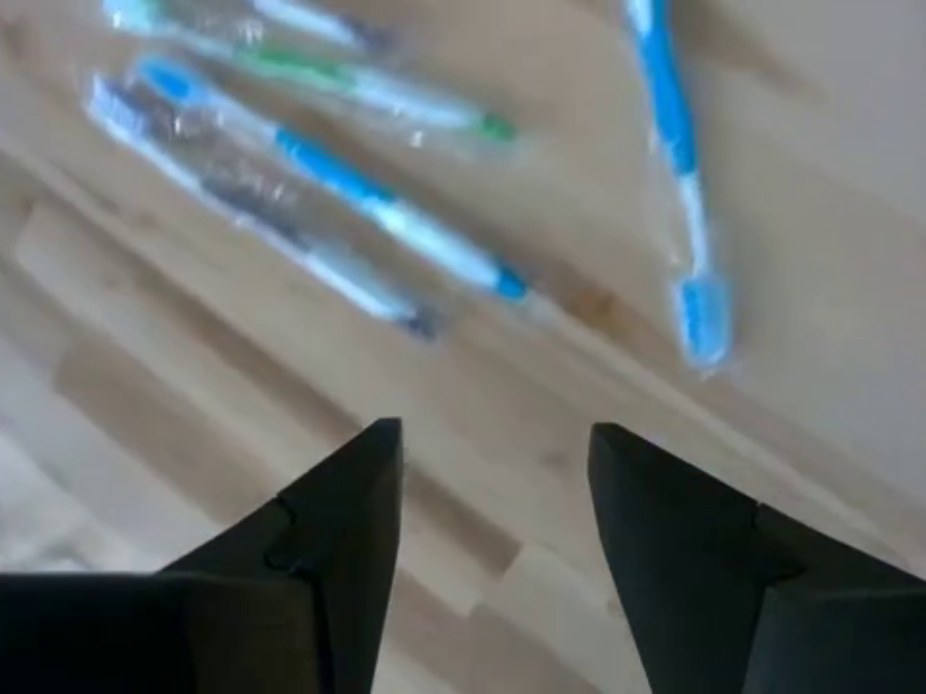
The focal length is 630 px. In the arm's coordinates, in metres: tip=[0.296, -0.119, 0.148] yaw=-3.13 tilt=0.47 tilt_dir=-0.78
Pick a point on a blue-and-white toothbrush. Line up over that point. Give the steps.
Blue-and-white toothbrush: at (382, 193)
Where the gripper would land: (592, 393)
Error right in the image ≈ -0.079 m
Error up in the image ≈ 0.079 m
Image right, in the arm's axes = (cos(yaw), sin(yaw)) = (cos(-3.13), sin(-3.13)) = (-1.000, -0.012)
Image up, in the arm's axes = (-sin(yaw), cos(yaw)) = (0.012, -1.000)
Move = error right × image right + error up × image up = -0.079 × (-1.000, -0.012) + 0.079 × (0.012, -1.000) = (0.080, -0.078) m
New position = tip + move = (0.296, -0.119) + (0.080, -0.078) = (0.376, -0.197) m
Distance to move = √(0.080² + (-0.078)²) = 0.112 m
Lined up already (within 0.02 m)? 0.112 ≥ 0.02, so no
